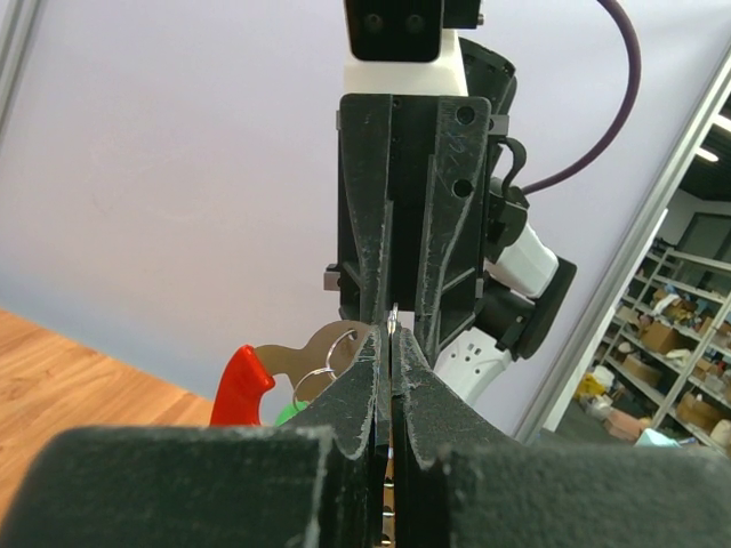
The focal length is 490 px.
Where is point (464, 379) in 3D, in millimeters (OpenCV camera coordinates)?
(113, 121, 557)

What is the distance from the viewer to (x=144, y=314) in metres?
0.88

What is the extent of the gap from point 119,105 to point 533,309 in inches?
28.18

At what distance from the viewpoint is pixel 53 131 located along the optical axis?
83.1cm

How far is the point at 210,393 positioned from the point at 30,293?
13.91 inches

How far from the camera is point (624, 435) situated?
4.42 m

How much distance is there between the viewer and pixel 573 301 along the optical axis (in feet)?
2.67

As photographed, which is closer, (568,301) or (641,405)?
(568,301)

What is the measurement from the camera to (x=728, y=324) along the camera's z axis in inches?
172.97

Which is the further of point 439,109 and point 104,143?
point 104,143

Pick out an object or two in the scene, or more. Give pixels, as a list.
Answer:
- red tag (243, 384)

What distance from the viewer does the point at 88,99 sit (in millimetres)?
817

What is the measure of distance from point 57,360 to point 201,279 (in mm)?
239

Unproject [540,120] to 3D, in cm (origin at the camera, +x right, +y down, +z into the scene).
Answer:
(27.6, -24.2, 76.2)

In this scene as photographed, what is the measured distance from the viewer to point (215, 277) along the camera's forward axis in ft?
2.81

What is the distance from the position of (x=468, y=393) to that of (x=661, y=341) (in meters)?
5.38

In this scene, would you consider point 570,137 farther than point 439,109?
Yes

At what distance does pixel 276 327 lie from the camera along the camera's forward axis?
864 mm
